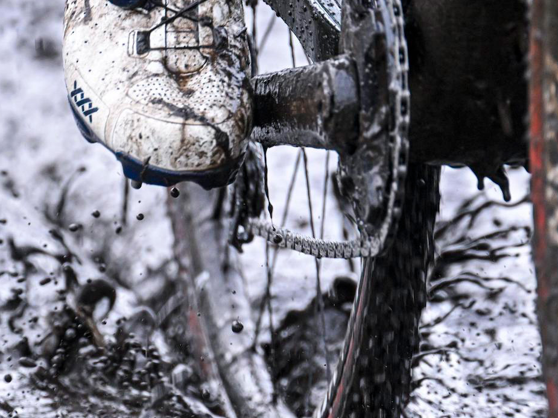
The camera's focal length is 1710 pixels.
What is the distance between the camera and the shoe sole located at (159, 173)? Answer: About 100.5 cm.
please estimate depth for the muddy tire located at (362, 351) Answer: About 112.1 cm.
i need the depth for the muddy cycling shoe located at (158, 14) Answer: About 101.2 cm.
